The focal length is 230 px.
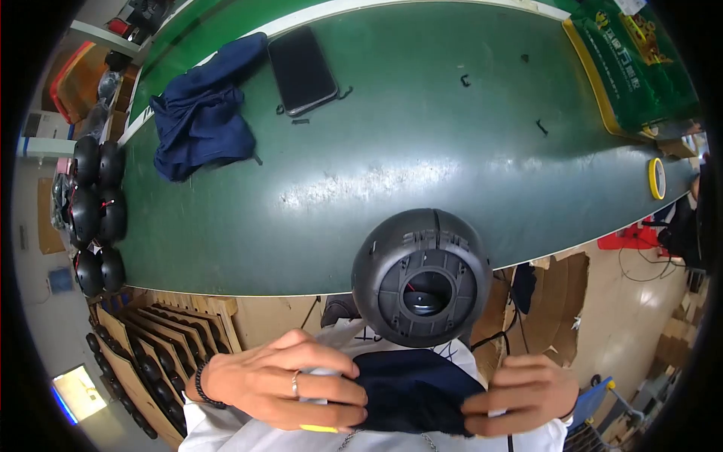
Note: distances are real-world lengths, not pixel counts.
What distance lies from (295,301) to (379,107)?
3.703ft

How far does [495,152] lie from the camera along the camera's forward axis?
0.768 feet

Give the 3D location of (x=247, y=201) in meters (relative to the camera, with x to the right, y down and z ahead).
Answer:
(-0.158, -0.022, 0.283)

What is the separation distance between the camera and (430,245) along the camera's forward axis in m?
0.16

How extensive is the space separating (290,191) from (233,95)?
7.03 inches

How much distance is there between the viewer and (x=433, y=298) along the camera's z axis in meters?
0.20

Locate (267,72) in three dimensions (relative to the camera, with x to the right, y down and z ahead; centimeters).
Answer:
(-13.8, -20.6, 26.0)

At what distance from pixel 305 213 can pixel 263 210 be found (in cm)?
6.2

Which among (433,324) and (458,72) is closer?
(433,324)

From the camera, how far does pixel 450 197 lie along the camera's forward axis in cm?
24.5

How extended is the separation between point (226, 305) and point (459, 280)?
1.39 m

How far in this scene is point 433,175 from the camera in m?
0.25

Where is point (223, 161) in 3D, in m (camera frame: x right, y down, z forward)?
(-0.206, -0.081, 0.285)

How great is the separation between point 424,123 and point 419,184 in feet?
0.24

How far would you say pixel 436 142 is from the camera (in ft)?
0.80

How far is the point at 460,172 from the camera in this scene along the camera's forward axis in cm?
24.2

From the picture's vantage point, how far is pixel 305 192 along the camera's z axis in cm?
26.9

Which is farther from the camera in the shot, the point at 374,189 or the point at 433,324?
the point at 374,189

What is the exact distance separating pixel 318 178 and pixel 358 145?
61mm

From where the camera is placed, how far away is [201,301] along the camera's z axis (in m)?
1.15
